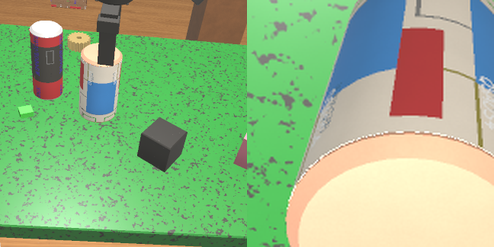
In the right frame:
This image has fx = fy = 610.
Taking depth into account, the can at x=417, y=155 and pixel x=282, y=91 are 150 mm apart.
The distance from the camera to the can at x=417, y=155 comes out to 140 mm.
The camera is separated from pixel x=396, y=59 by 172 mm.
Measured from the camera, the farther of pixel x=282, y=91 and pixel x=352, y=236 is pixel x=282, y=91.
The depth of pixel x=402, y=227 is 152 mm.
Between pixel x=396, y=59 and pixel x=402, y=227, the distance is 49 mm.
